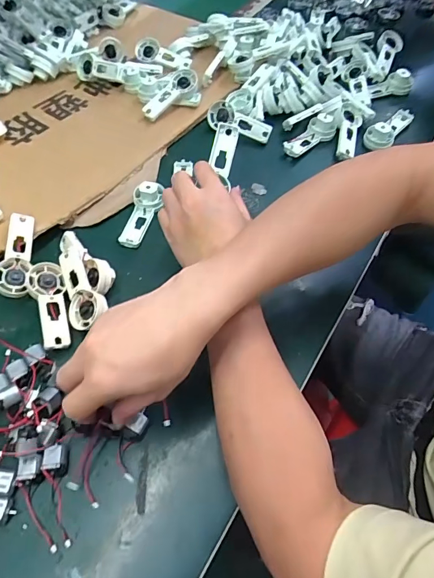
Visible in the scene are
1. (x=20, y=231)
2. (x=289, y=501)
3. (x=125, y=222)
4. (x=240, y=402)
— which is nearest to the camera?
(x=289, y=501)

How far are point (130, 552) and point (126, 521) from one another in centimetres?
2.2

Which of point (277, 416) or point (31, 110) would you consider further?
point (31, 110)

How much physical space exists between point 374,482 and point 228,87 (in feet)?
1.905

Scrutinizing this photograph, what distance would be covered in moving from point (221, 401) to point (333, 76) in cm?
57.4

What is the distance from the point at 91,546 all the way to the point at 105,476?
5.0cm

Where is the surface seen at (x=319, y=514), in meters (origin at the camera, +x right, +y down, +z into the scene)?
(0.071, 0.156, 0.282)

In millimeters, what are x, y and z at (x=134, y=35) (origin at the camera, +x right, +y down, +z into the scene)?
(-149, -460, 738)

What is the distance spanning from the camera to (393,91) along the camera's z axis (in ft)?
2.098

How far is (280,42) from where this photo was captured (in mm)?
613

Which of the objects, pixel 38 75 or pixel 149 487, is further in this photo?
pixel 38 75

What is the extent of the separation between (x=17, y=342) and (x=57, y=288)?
68 mm

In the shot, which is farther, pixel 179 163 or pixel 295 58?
pixel 295 58

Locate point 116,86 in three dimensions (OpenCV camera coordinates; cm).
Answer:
(-15.5, -31.3, 62.7)

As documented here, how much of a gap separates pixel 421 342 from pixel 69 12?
0.760m

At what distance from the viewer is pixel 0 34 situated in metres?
0.605

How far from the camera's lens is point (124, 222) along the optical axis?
1.637ft

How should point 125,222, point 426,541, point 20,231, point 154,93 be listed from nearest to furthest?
point 426,541
point 20,231
point 125,222
point 154,93

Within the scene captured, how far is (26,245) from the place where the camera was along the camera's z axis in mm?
448

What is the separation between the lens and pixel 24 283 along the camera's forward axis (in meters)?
0.432

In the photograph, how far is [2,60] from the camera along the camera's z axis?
0.610m

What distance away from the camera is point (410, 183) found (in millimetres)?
329

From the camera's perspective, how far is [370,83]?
2.079 feet
